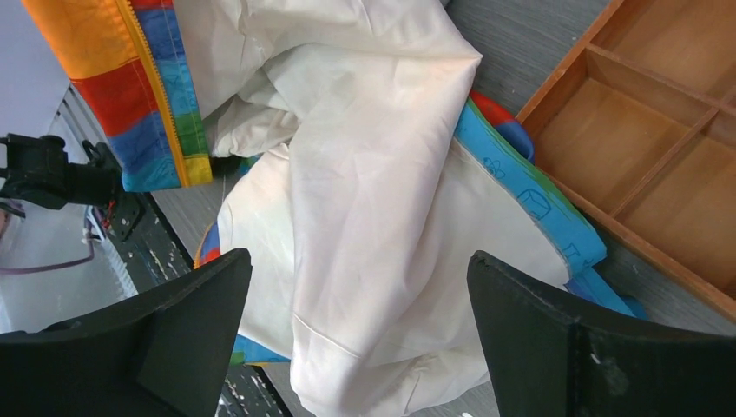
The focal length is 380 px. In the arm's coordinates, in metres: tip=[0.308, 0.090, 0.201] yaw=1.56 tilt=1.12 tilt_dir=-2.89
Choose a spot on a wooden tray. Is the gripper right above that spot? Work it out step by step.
Wooden tray: at (627, 117)
Going straight down, the gripper lands at: (417, 264)
Error right in the image: about 0.124 m
Error up in the image: about 0.106 m
Image right, in the arm's axes = (cos(yaw), sin(yaw)) = (cos(1.56), sin(1.56)) = (0.011, 1.000)
Image up, in the arm's axes = (-sin(yaw), cos(yaw)) = (-1.000, 0.011)
Move = error right * image right + error up * image up = 0.124 * (0.011, 1.000) + 0.106 * (-1.000, 0.011) = (-0.105, 0.125) m
New position = tip + move = (0.308, 0.090) + (-0.105, 0.125) = (0.203, 0.215) m
Length of the move = sqrt((-0.105)^2 + 0.125^2) = 0.163 m
Lined up (within 0.02 m)? 0.163 >= 0.02, so no
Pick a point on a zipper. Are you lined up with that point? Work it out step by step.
Zipper: at (131, 19)
Going straight down, the gripper lands at: (417, 264)
Error right in the image: about -0.204 m
Error up in the image: about 0.189 m
Image right, in the arm's axes = (cos(yaw), sin(yaw)) = (cos(1.56), sin(1.56)) = (0.011, 1.000)
Image up, in the arm's axes = (-sin(yaw), cos(yaw)) = (-1.000, 0.011)
Move = error right * image right + error up * image up = -0.204 * (0.011, 1.000) + 0.189 * (-1.000, 0.011) = (-0.191, -0.202) m
New position = tip + move = (0.308, 0.090) + (-0.191, -0.202) = (0.117, -0.112) m
Length of the move = sqrt((-0.191)^2 + (-0.202)^2) = 0.278 m
Lined up (within 0.02 m)? 0.278 >= 0.02, so no
